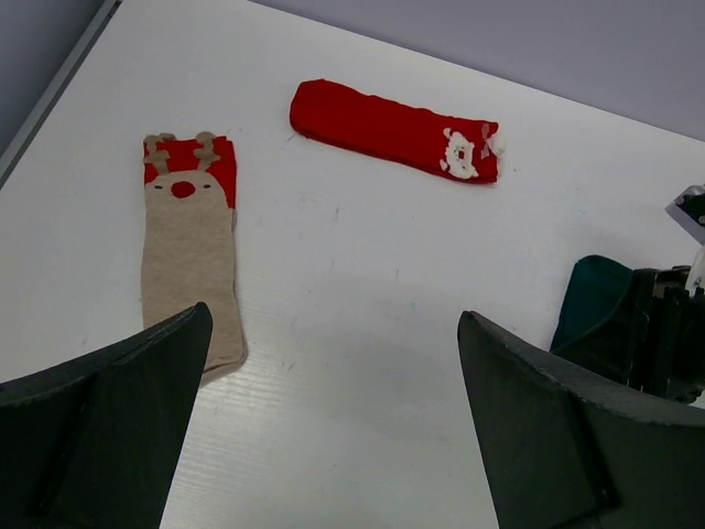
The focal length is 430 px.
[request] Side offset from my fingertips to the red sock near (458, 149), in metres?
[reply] It comes to 0.123 m right.
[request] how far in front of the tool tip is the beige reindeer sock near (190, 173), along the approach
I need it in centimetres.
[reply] The beige reindeer sock near (190, 173) is 24.5 cm ahead.
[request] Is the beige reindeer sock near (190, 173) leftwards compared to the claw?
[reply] Yes
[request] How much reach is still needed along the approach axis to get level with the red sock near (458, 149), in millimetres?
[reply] Approximately 333 mm.
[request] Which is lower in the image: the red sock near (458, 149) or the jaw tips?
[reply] In the image, the jaw tips appear lower than the red sock near (458, 149).
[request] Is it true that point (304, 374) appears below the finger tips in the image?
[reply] Yes.
